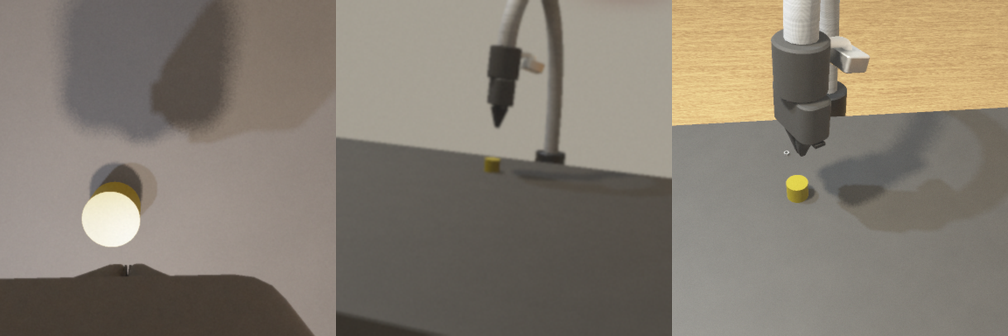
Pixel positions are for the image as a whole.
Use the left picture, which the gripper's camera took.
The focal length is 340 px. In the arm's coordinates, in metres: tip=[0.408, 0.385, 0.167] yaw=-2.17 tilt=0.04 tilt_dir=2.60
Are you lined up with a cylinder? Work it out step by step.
Cylinder: pixel (112, 214)
Where the gripper would land: (134, 218)
Offset right in the picture ≈ -0.015 m
Offset up in the picture ≈ 0.002 m
Picture right, in the arm's axes = (cos(yaw), sin(yaw)) = (cos(-2.17), sin(-2.17)) = (-0.564, -0.826)
Picture up, in the arm's axes = (-sin(yaw), cos(yaw)) = (0.826, -0.564)
Move = offset right × picture right + offset up × picture up = -0.015 × (-0.564, -0.826) + 0.002 × (0.826, -0.564) = (0.010, 0.011) m
Goal = tip + move = (0.408, 0.385) + (0.010, 0.011) = (0.418, 0.396) m
Length of the move = √(0.010² + 0.011²) = 0.015 m
Lined up (within 0.02 m)? 0.015 < 0.02, so yes
